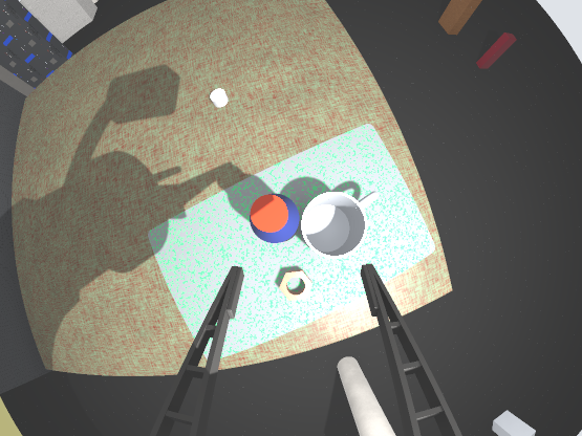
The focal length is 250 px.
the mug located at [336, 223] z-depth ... 0.338 m
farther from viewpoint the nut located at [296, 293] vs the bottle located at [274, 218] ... The nut
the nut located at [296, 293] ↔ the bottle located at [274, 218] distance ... 0.165 m
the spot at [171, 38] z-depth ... 0.384 m
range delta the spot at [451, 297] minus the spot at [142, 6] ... -0.215 m
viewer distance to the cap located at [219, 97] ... 0.345 m
